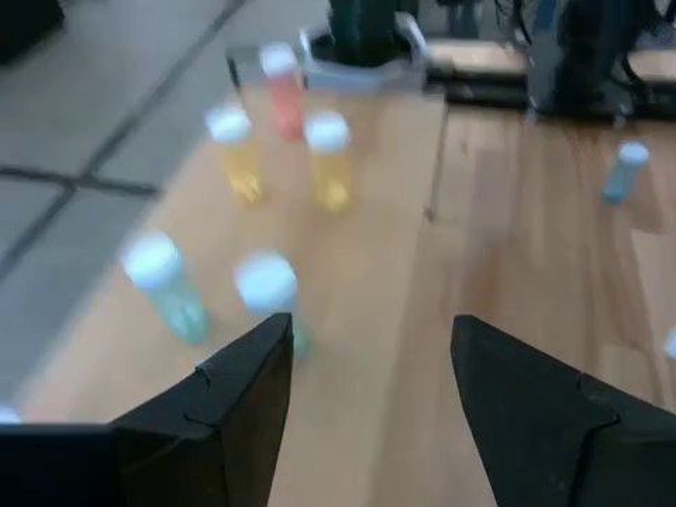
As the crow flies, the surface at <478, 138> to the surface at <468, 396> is 0.545m.
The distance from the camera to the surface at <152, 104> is 2.269m.
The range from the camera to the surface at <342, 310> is 0.266m.
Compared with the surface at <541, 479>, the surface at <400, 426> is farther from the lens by 0.294m.
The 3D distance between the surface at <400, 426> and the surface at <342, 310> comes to 0.152m.
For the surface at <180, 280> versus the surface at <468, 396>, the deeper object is the surface at <180, 280>.
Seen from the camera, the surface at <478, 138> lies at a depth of 0.588m.
